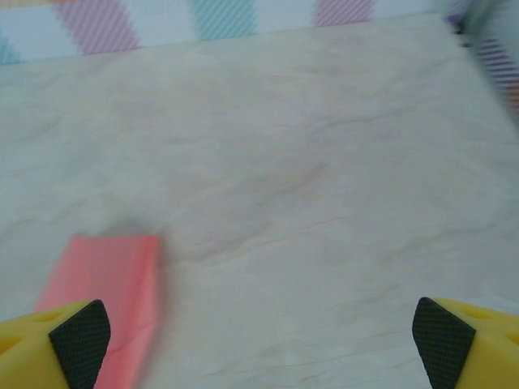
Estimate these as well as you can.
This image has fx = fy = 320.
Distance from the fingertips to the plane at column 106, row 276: twenty-seven centimetres.
